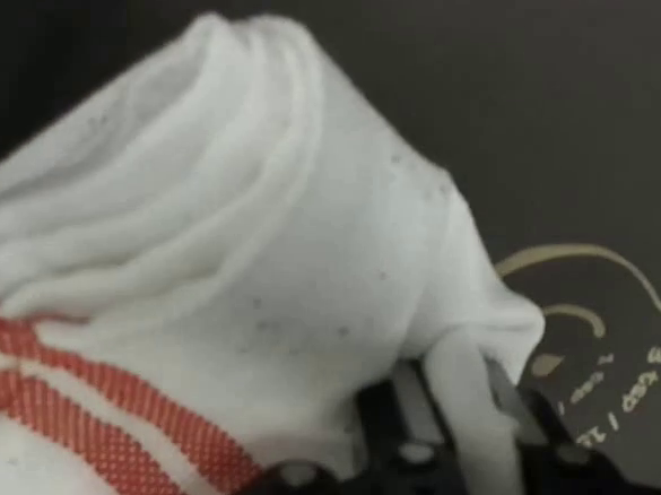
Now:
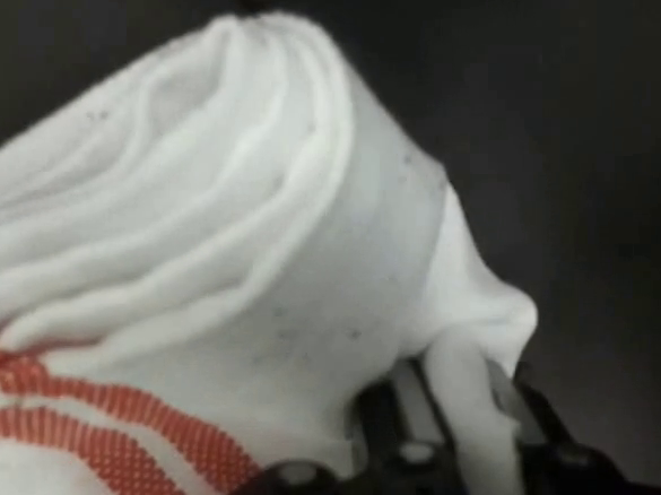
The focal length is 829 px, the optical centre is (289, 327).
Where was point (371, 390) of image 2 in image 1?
moved
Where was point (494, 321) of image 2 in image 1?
moved
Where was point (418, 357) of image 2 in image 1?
moved
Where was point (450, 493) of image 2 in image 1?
on the gripper
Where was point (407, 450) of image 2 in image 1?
on the gripper
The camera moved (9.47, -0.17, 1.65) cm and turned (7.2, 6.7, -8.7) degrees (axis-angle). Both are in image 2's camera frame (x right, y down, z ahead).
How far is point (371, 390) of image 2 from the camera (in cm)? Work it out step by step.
In image 1: it moved, so can't triangulate
Depth by eye: about 16.3 cm
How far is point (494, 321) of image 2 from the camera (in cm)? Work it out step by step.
In image 1: it moved, so can't triangulate
Depth by eye: about 16.5 cm
